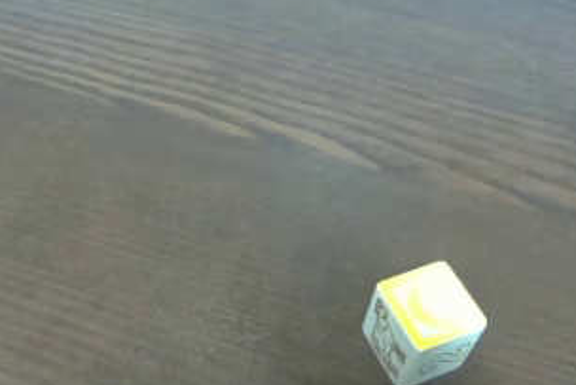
Confirm or deny: the block is wider than 2.1 centimetres.

yes

